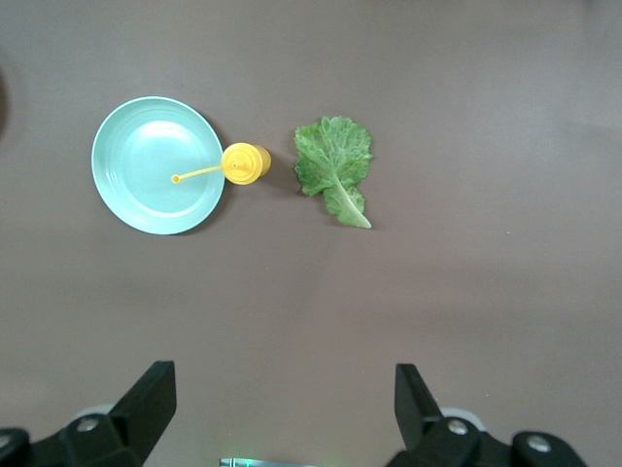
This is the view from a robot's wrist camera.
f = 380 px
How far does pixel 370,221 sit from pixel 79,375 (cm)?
About 56.3 centimetres.
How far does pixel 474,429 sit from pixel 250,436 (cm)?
About 65.0 centimetres.
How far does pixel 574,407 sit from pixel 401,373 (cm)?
About 68.3 centimetres.
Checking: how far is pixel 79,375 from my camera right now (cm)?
About 64.5 centimetres.
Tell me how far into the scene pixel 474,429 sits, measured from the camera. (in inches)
About 4.1 inches.
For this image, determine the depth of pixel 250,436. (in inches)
About 25.9 inches.
